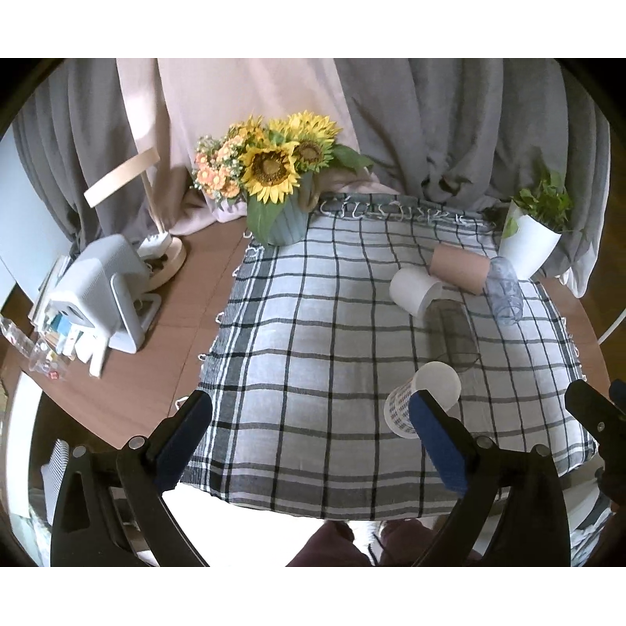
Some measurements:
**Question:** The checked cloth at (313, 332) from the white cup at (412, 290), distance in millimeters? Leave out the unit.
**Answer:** 158

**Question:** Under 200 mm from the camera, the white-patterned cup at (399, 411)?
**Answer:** no

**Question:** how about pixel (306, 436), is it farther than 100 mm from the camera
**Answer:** yes

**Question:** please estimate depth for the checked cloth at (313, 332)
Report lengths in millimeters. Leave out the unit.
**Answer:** 358

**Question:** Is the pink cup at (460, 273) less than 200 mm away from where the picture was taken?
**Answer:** no

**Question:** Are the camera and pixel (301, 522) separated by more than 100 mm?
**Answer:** yes

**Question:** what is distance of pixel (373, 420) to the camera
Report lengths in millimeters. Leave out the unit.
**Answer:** 276

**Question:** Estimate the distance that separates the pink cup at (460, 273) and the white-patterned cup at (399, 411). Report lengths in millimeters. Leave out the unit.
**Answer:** 271

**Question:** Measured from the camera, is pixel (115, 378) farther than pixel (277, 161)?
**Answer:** yes

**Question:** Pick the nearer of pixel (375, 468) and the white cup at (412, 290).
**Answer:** pixel (375, 468)

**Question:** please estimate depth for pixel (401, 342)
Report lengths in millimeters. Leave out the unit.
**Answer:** 335

